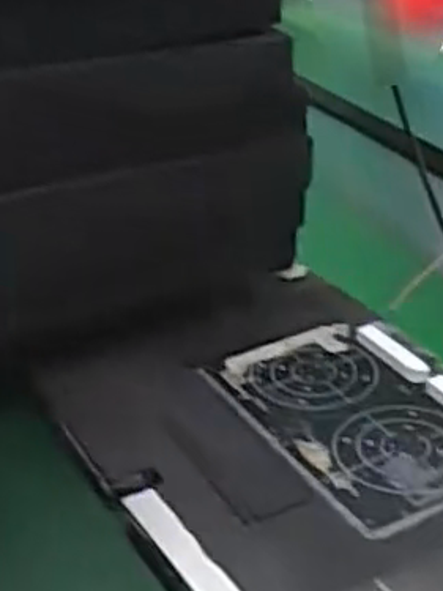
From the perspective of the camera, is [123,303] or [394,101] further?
[394,101]

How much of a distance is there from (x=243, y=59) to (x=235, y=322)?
18.8 centimetres

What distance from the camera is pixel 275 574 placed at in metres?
0.53

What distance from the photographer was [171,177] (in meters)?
0.71

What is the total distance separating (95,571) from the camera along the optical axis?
22.81 inches

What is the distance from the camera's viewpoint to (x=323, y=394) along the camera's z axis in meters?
0.68

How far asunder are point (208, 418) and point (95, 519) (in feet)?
0.33

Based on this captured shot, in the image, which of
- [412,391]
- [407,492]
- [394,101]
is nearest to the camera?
[407,492]

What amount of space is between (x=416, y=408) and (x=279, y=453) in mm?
99

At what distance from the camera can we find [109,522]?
23.68 inches

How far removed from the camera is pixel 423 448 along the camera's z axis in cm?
62.1

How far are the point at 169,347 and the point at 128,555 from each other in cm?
18.0

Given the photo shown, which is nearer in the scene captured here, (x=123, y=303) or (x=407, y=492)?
(x=407, y=492)

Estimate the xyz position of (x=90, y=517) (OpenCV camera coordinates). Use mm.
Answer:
(-80, 136, 605)

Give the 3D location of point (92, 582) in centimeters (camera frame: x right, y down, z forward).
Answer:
(-7.5, 16.7, 57.5)

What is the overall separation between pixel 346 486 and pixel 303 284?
256mm

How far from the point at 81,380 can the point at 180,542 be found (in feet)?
0.59

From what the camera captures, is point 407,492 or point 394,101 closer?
point 407,492

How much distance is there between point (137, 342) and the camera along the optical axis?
72.8cm

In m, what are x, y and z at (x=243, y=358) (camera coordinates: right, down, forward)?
(0.016, 0.045, 0.708)

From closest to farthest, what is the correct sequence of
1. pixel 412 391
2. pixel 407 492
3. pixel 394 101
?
pixel 407 492, pixel 412 391, pixel 394 101

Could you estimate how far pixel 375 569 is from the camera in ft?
1.75

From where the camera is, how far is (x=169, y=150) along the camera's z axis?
0.70 metres
